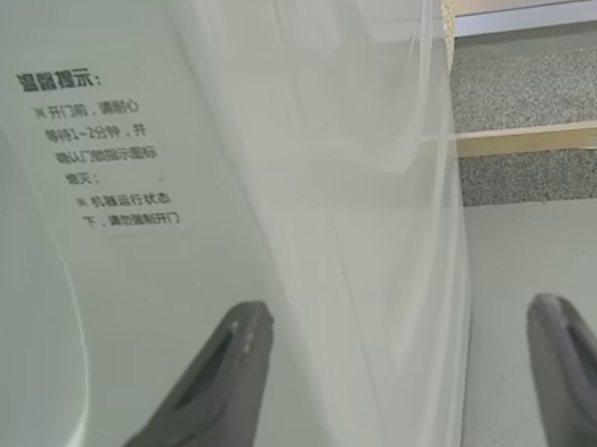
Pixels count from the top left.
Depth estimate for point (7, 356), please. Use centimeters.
Maybe 28.2 cm.
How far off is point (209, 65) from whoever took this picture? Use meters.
Depth: 0.160 m.
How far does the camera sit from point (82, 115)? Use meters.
0.174 m from the camera.
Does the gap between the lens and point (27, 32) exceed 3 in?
Yes.
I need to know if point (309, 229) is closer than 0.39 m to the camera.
Yes.
